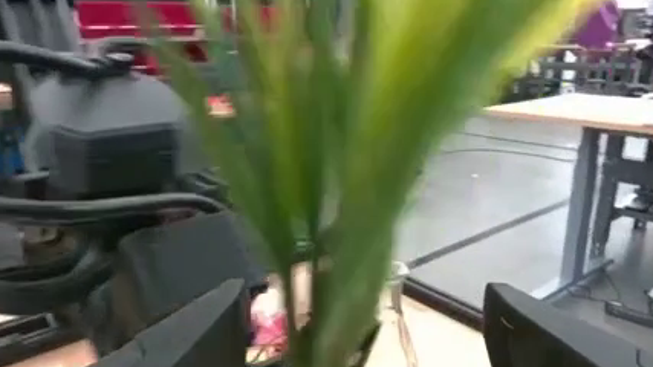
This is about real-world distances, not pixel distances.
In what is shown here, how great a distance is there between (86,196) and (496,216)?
10.717ft

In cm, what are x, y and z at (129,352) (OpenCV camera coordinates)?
(-2.7, 2.3, 6.6)

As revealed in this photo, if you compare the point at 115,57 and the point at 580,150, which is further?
the point at 580,150

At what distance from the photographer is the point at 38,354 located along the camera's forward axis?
54.2 centimetres

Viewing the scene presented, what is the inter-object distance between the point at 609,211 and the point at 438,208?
115.4cm

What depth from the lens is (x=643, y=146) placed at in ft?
8.198

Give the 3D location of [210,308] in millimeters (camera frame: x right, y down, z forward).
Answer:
(-20, 22, 86)

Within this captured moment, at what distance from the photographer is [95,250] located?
20.4 cm

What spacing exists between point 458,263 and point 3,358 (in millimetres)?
2337

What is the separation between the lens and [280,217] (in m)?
0.096

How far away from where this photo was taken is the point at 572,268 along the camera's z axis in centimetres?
226.5

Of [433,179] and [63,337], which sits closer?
[63,337]

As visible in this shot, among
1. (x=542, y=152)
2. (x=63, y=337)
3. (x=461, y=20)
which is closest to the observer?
(x=461, y=20)

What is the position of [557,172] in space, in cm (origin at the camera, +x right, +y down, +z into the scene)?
(194.4, -9.3, 417.8)

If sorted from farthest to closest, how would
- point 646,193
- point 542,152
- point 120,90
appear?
point 542,152 → point 646,193 → point 120,90

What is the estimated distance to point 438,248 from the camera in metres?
2.788

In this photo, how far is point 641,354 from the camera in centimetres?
7.1

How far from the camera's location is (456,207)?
3418mm

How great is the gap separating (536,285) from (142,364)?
2546mm

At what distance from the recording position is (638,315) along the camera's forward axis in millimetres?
2024

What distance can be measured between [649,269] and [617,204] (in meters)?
0.400

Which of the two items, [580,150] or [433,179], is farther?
[433,179]

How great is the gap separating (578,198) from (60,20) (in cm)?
227.9
